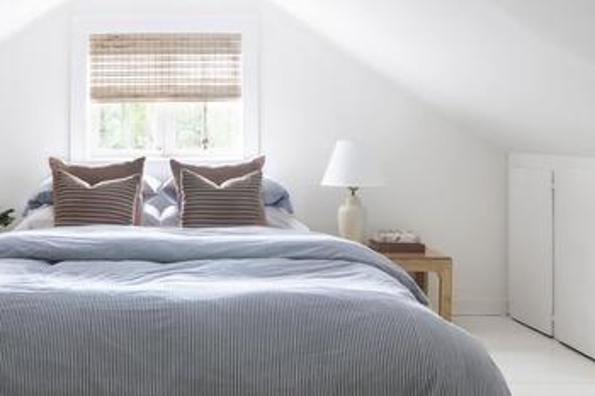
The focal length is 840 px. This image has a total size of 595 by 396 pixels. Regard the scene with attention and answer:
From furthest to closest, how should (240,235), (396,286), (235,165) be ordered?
(235,165)
(240,235)
(396,286)

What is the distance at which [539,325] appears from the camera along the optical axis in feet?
15.6

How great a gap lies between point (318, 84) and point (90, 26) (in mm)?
1410

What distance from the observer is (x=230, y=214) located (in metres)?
4.19

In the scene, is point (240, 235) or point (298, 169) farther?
point (298, 169)

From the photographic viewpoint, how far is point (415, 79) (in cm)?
464

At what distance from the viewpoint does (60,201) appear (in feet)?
13.4

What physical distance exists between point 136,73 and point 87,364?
2984 mm

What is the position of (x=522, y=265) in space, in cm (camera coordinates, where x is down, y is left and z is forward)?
(37, -124, 500)

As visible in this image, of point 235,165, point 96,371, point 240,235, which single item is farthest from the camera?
point 235,165

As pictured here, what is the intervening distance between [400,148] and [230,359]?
9.92ft

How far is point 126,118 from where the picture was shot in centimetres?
500

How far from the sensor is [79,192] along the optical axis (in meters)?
4.09

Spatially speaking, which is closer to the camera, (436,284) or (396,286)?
(396,286)

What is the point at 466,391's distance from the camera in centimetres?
236

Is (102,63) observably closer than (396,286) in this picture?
No

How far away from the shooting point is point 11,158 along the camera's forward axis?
4.76 metres

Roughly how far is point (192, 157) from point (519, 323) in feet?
6.78

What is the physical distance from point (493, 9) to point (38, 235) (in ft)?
6.10

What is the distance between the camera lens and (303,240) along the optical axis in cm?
321

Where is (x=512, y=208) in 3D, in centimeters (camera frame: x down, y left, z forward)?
(5, -122, 513)

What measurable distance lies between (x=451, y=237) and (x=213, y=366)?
312 centimetres

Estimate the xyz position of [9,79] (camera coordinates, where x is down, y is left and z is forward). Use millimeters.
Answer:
(-706, 1707, 4751)
